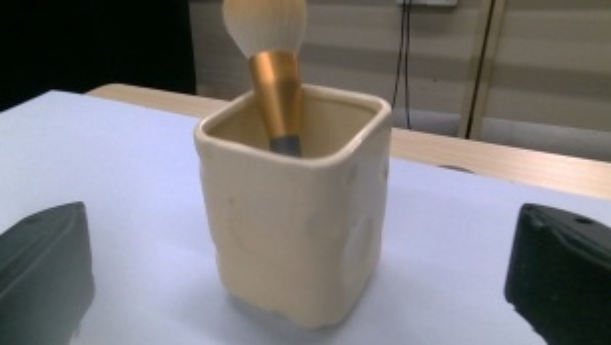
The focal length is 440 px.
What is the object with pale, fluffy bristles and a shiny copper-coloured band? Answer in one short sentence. It is a makeup brush.
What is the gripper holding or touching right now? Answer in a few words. Nothing; it's empty.
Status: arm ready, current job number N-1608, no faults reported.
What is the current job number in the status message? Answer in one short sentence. The current job number is N-1608.
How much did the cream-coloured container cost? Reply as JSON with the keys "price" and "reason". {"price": null, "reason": "The photo doesn't show what the container cost, so I can't tell."}
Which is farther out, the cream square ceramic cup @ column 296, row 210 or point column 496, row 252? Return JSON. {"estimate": "point column 496, row 252"}
